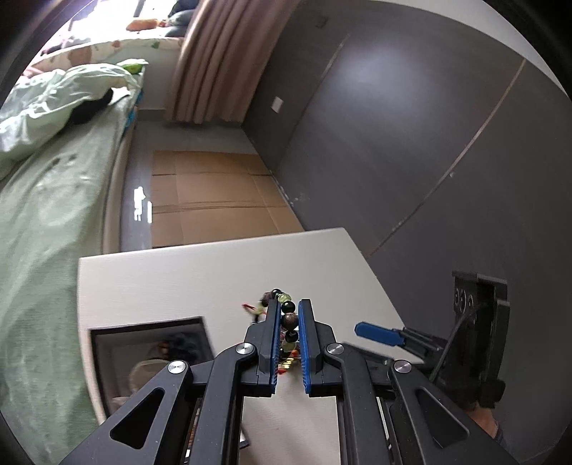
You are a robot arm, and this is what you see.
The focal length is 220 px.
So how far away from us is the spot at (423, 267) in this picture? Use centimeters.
59.1 centimeters
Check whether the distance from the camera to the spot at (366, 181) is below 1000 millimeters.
yes
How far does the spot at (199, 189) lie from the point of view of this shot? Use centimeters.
95.0 centimeters
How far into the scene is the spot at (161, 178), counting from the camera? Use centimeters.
89.1 centimeters
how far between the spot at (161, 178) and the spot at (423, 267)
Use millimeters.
1139 millimeters
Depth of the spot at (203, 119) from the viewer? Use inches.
48.8 inches
